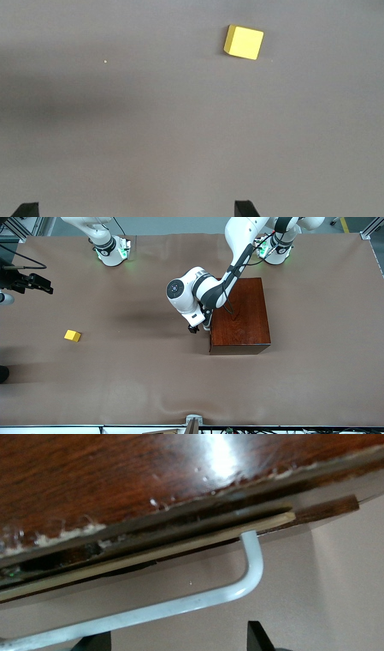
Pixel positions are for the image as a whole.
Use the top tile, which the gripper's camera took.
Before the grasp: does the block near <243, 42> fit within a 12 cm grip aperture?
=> Yes
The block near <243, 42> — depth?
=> 57.1 cm from the camera.
